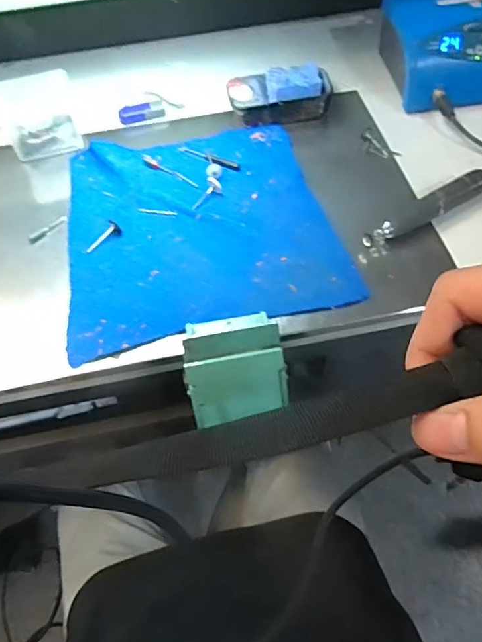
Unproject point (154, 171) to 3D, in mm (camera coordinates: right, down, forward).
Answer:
(-99, -172, 572)

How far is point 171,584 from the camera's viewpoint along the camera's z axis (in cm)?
50.3

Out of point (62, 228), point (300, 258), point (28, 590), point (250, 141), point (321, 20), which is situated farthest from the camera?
point (321, 20)

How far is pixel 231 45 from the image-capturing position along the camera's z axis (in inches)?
30.36

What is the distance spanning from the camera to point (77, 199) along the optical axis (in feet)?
1.82

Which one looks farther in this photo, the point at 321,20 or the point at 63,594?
the point at 321,20

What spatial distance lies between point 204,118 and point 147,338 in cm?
35.3

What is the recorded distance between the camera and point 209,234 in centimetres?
51.2

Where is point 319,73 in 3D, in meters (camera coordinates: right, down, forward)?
(0.099, -0.307, 0.616)

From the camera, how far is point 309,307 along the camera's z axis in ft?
1.49

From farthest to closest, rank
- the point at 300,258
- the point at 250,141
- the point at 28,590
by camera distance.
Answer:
the point at 28,590
the point at 250,141
the point at 300,258

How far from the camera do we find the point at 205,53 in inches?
30.05

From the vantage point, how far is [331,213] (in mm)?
510

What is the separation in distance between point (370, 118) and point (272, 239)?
24.2cm

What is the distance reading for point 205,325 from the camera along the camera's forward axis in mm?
436

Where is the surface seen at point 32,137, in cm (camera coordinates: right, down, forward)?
(-25.4, -22.3, 61.2)

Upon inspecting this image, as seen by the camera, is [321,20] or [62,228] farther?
[321,20]

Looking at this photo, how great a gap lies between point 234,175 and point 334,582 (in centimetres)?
43.8

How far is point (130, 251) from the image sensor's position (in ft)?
1.66

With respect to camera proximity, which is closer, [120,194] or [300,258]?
[300,258]

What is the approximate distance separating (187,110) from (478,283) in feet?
1.91

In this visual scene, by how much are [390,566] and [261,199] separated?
907mm

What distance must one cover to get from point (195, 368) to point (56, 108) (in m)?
0.45
